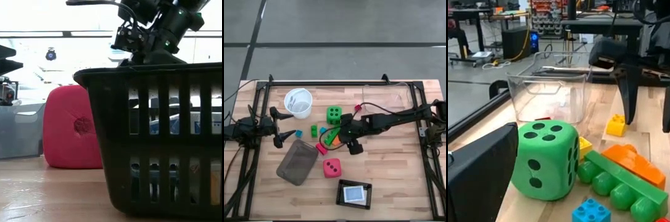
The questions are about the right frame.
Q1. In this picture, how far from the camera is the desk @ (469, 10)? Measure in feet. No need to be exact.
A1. It's about 12 feet away.

